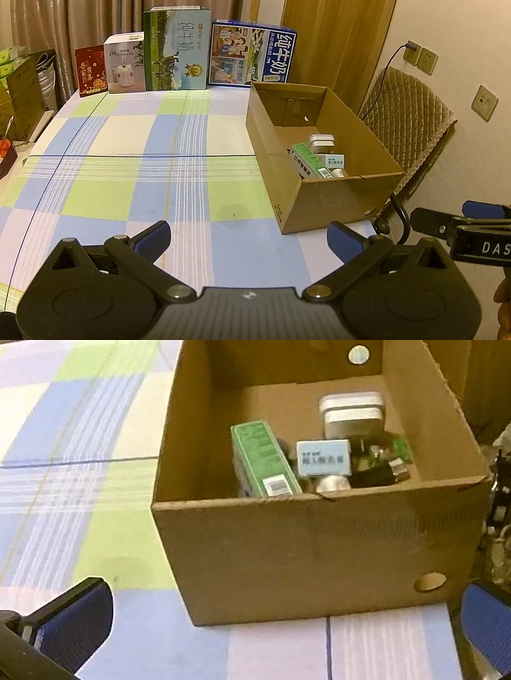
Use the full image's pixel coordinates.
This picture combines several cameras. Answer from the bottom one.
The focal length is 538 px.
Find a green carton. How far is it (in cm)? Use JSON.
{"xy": [264, 459], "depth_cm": 40.7}
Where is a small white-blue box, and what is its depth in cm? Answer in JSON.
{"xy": [323, 456], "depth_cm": 40.3}
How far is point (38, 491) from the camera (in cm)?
53.5
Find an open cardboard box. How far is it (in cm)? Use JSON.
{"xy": [318, 540], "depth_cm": 34.0}
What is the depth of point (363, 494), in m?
0.315
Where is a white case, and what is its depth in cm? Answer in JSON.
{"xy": [352, 413], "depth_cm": 49.9}
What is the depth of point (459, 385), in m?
1.066
